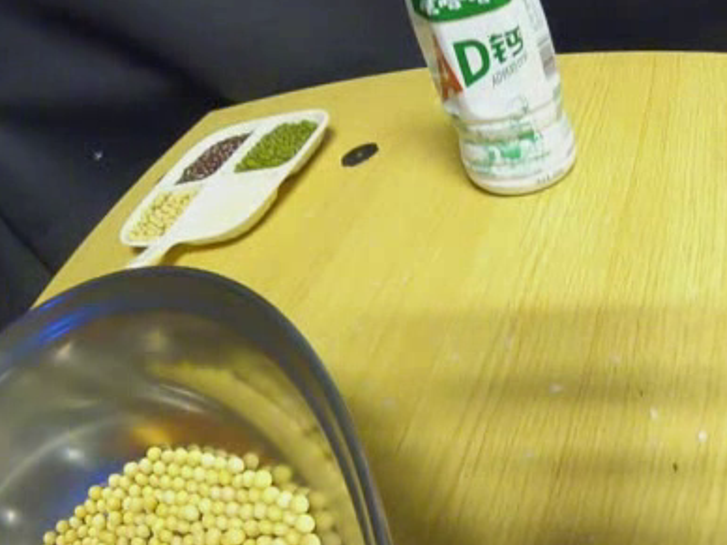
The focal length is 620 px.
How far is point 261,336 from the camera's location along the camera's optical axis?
16.4cm

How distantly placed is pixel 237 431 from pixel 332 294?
15.4cm

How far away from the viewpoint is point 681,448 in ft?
0.63

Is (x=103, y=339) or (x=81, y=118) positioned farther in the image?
(x=81, y=118)

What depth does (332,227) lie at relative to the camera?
0.41 m

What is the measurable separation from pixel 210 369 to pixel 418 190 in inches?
9.56

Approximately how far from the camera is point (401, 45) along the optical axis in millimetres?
632

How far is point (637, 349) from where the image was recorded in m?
0.23

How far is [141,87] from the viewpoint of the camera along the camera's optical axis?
68.6 cm

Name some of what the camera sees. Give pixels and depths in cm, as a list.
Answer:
- milk bottle [489, 45]: 28.3 cm
- pot [115, 364]: 21.7 cm

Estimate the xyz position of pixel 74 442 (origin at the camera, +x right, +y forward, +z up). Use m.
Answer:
(-0.129, 0.231, -0.074)

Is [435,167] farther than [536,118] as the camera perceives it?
Yes

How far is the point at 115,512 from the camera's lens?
0.715ft

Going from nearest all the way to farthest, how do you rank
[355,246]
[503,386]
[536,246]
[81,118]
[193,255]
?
[503,386] < [536,246] < [355,246] < [193,255] < [81,118]

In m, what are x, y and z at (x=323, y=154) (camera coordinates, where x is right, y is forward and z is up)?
(-0.036, 0.502, 0.113)

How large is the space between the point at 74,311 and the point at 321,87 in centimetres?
48.3

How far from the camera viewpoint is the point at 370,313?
1.057 ft

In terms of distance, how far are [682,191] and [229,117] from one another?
536 millimetres
